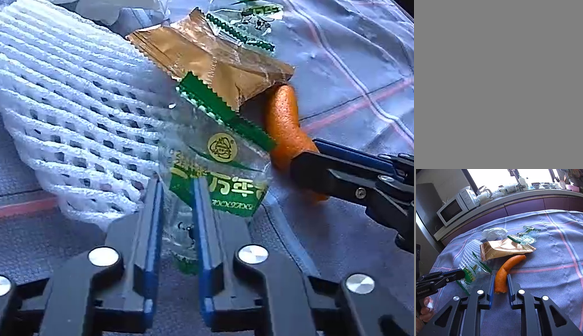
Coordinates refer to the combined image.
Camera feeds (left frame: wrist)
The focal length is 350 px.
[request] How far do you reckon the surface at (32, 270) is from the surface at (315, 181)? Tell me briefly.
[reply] roughly 12.7 centimeters
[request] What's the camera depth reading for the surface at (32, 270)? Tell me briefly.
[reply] About 10.6 centimeters.
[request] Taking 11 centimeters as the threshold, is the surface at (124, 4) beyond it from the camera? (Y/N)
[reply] Y
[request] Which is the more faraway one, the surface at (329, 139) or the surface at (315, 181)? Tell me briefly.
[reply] Looks like the surface at (329, 139).
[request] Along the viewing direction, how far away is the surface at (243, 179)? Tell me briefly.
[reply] Its depth is about 14.0 centimeters.
